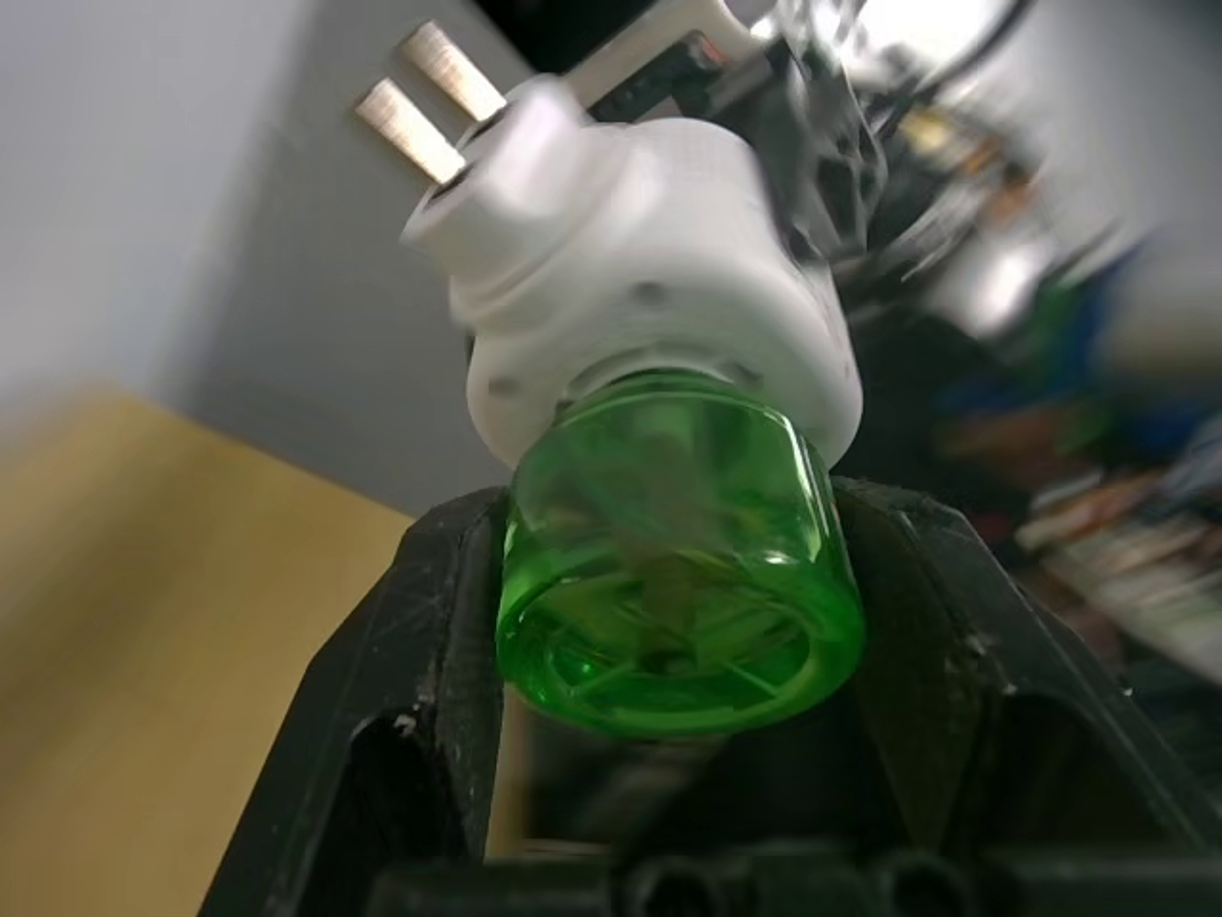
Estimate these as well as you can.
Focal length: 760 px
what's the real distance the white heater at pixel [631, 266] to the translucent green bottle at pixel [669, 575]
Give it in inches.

1.5 in

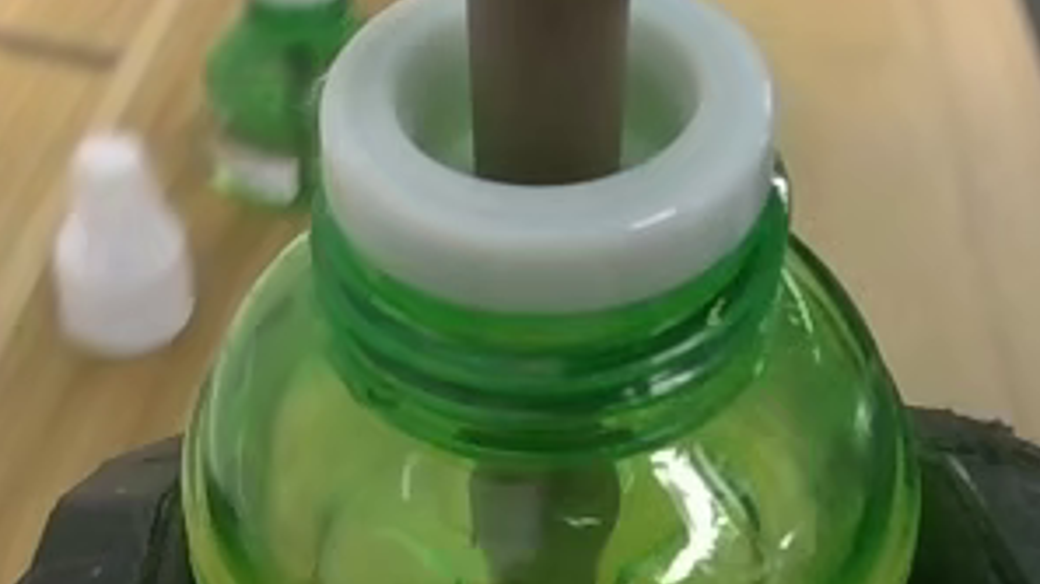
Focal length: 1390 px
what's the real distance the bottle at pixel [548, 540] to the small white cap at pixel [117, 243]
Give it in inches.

8.3 in

